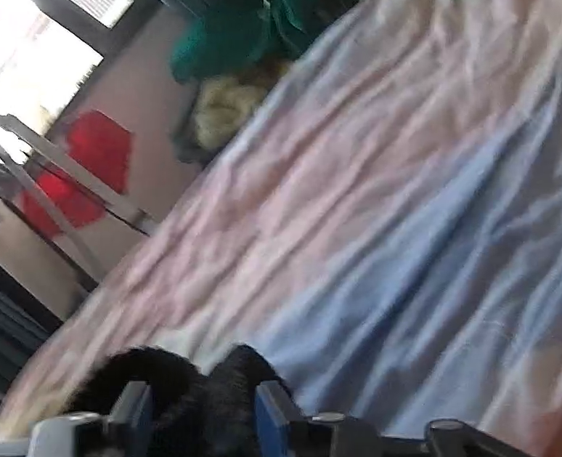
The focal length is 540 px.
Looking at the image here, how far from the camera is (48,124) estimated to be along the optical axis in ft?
6.189

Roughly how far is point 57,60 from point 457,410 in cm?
198.1

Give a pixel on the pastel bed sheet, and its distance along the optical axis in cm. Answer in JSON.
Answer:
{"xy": [481, 179], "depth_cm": 32.9}

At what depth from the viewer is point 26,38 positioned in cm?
178.4

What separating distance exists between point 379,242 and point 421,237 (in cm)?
4.3

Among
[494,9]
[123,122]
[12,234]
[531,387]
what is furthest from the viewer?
[123,122]

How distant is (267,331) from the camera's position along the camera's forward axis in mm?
419

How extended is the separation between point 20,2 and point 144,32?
1.678 ft

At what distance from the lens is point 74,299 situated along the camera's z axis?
1.356 m

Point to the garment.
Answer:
[191, 397]

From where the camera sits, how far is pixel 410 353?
0.283 m

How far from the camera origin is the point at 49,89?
1878mm

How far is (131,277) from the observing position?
72.0 cm

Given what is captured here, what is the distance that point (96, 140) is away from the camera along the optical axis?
1.457m

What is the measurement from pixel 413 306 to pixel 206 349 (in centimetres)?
23.8

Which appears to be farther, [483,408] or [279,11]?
[279,11]

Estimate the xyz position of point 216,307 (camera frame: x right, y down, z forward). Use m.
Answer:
(-0.063, 0.077, 0.525)

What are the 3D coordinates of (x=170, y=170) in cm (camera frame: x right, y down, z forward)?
(-36.4, -19.7, 178.2)

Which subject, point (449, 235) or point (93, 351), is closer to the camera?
point (449, 235)
